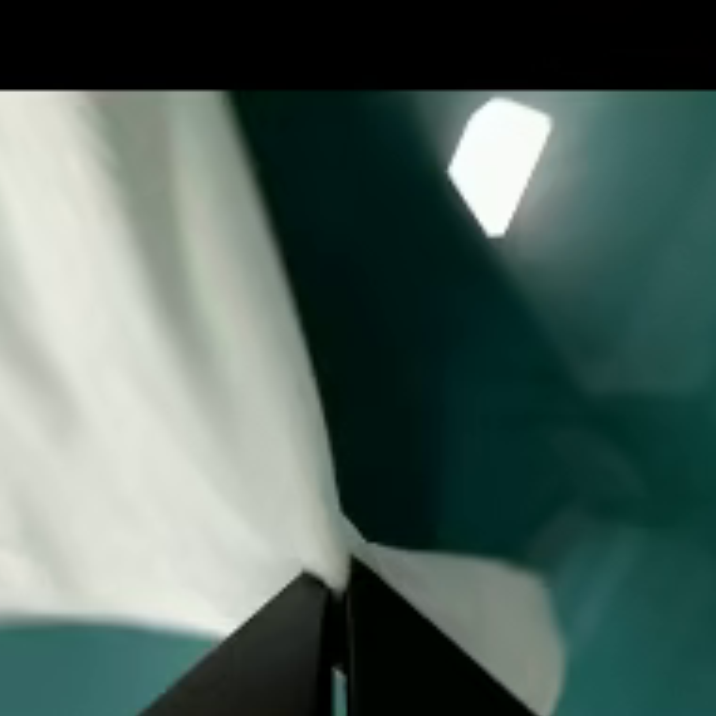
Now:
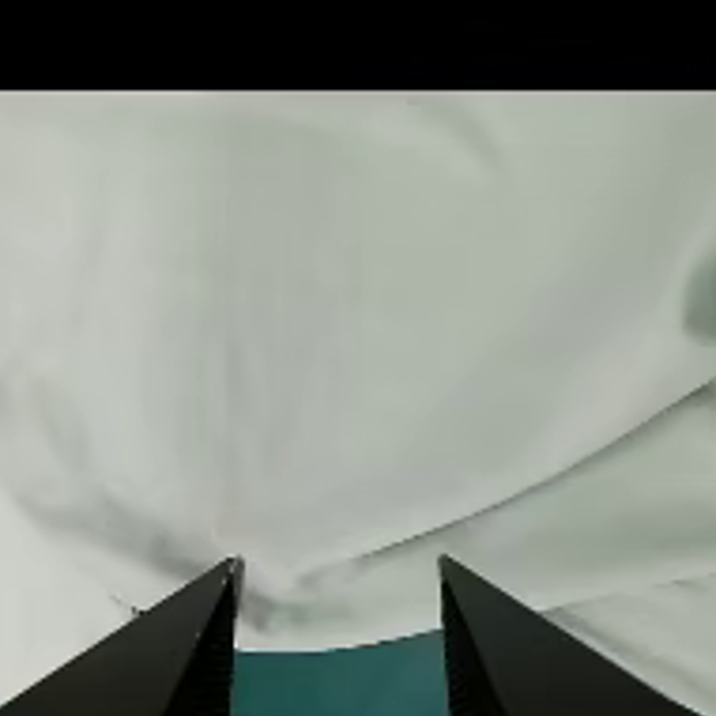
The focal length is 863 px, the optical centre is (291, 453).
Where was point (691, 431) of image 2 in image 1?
out of view
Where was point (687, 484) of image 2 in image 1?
out of view
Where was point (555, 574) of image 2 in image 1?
out of view
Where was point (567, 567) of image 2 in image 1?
out of view
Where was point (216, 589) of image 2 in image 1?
on the gripper
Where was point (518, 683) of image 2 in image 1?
on the gripper
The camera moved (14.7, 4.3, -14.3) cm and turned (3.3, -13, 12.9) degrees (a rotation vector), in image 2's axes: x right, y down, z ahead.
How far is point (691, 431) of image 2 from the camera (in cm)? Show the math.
Match in image 1: out of view, so can't triangulate
Depth by eye ≈ 29.1 cm
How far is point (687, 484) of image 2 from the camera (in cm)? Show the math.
Match in image 1: out of view, so can't triangulate
Depth by eye ≈ 29.6 cm
